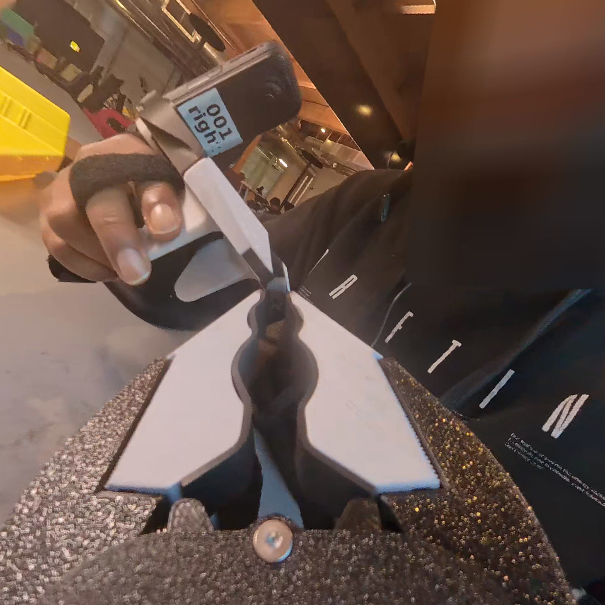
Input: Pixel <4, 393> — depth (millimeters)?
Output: About 168 millimeters from the camera.
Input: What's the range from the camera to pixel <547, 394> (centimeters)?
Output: Estimated at 23.1 centimeters.
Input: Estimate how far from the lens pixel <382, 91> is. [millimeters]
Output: Approximately 4435 millimeters.
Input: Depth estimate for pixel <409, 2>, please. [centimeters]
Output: It's 352.5 centimeters away.
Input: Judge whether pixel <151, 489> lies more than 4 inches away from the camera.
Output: no
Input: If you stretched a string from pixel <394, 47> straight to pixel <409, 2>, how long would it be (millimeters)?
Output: Around 667 millimeters.
